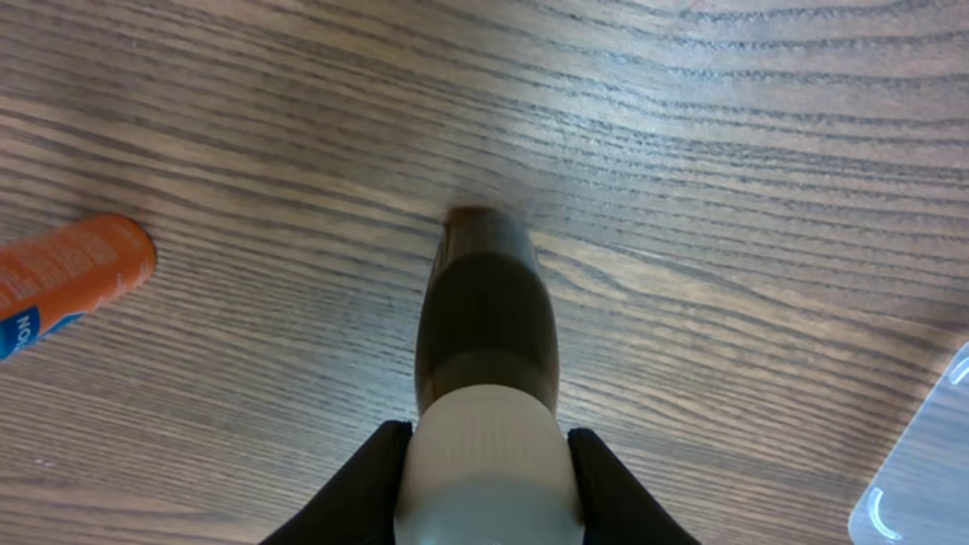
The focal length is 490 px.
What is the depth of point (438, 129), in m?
0.160
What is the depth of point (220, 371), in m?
0.192
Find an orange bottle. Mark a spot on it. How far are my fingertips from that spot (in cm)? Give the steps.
Where the fingertips would meet: pixel (481, 447), depth ≈ 9.5 cm
Orange bottle: pixel (76, 267), depth ≈ 14.4 cm
Forward = object depth - fingertip depth = 14.4 - 9.5 = 4.9 cm
Right of the fingertips ≈ -12.1 cm
Down from the fingertips ≈ -3.6 cm
Total distance = √(forward² + right² + down²) = √(4.9² + (-12.1)² + (-3.6)²) = 13.5 cm
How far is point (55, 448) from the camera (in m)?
0.206
